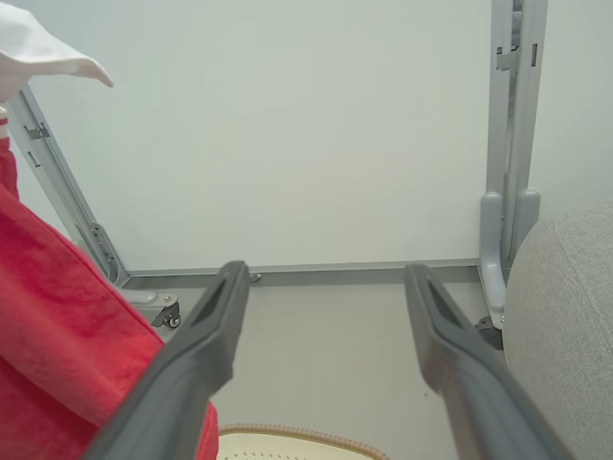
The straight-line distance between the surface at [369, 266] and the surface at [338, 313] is 13.8 centimeters.
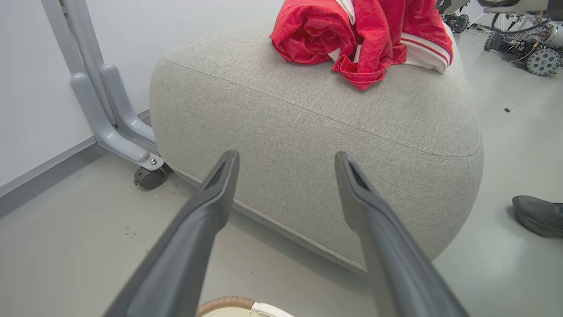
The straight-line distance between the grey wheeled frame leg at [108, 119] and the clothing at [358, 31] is 65.3 centimeters.
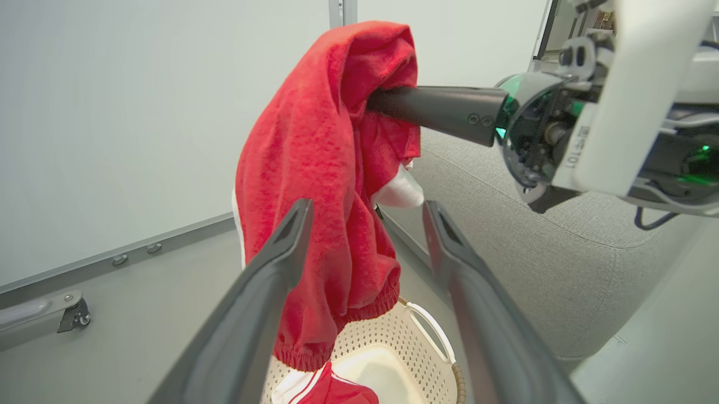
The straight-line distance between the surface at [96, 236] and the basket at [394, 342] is 79.3 centimeters.
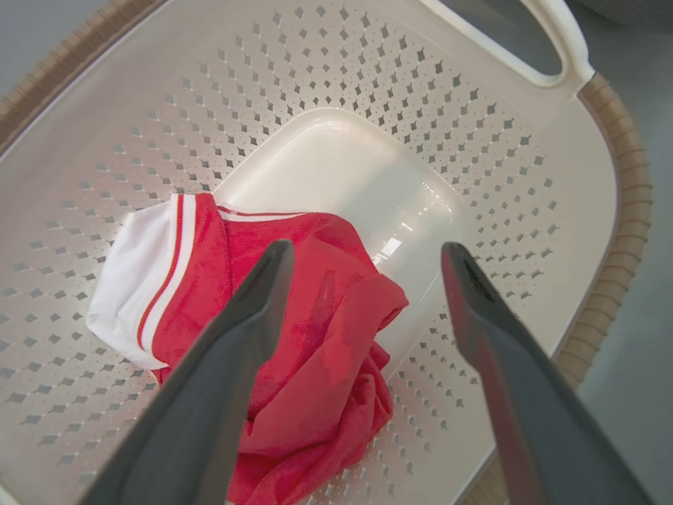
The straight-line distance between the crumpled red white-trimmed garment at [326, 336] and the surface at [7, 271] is 17.3 centimeters.
